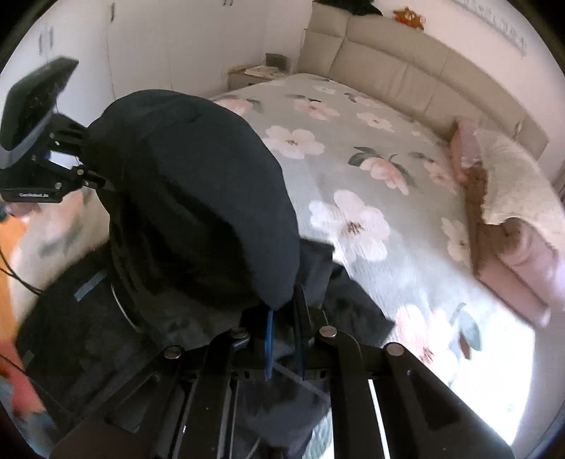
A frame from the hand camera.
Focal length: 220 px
Input: Distance of the nightstand at column 240, row 81 from the lens? Round it.
Output: About 1.35 meters.
Input: pixel column 327, row 179 further from lens than the beige padded headboard at column 406, row 71
Reply YES or NO.
Output: NO
Input: Quick one: depth of pixel column 394, row 105? Round it.
Output: 1.05 meters or so.
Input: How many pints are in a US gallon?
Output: 8 pints
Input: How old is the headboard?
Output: Can't tell from the photo
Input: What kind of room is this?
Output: A bedroom
Input: is pixel column 334, row 204 behind pixel column 291, row 79 depth-wise
Reply YES or NO.
Output: NO
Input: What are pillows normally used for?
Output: They support the head and neck while resting or sleeping.
